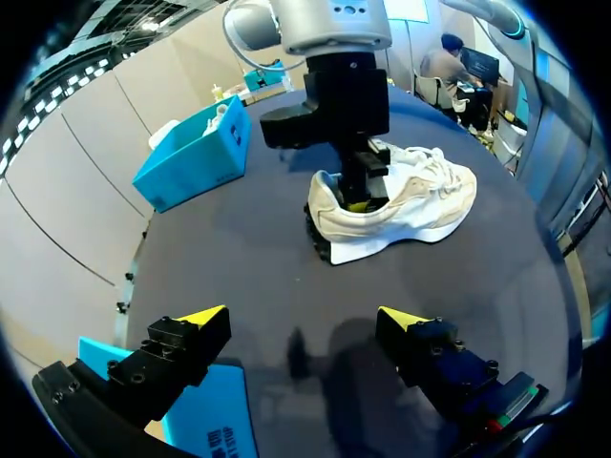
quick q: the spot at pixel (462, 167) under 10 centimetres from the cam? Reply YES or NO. NO
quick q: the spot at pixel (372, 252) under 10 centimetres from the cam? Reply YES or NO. NO
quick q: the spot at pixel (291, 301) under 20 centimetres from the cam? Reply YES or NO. NO
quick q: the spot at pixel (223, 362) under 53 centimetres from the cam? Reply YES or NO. YES
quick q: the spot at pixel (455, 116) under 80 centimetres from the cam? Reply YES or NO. NO
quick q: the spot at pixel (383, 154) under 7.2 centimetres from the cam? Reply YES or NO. NO
